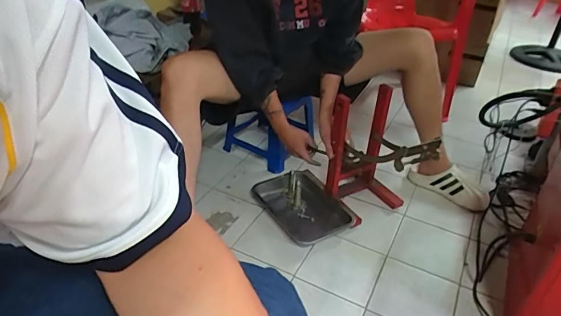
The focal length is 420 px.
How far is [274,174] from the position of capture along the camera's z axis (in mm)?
1422

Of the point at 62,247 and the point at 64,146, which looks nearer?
the point at 64,146

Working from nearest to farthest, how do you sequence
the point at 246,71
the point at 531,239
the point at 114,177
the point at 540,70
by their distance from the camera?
the point at 114,177, the point at 531,239, the point at 246,71, the point at 540,70

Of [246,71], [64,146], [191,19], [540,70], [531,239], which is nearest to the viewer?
[64,146]

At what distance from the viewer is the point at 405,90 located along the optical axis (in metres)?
1.32

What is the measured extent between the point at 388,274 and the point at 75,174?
0.99 meters

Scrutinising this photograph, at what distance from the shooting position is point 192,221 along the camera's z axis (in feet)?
1.17

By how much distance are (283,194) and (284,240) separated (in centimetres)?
17.7

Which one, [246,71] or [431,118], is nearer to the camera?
[246,71]

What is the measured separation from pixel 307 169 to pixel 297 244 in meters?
0.30

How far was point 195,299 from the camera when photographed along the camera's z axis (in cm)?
30.5

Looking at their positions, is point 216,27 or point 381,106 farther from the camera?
point 381,106

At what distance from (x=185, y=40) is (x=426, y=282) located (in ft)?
3.01

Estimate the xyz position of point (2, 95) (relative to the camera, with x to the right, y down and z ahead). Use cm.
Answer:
(-14.9, -3.3, 22.4)

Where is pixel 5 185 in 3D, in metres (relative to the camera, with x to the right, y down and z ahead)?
(-0.171, 0.017, 0.261)

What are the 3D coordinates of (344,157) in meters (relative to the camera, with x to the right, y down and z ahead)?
(0.184, -0.002, 1.212)

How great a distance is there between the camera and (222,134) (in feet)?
4.84

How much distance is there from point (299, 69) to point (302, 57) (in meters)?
0.04

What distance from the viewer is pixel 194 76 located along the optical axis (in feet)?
3.09

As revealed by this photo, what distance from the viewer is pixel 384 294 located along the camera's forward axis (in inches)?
41.95

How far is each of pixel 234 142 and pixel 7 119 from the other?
1.22 m

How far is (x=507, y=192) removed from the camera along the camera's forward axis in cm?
139.0

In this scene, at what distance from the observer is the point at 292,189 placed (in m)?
1.31
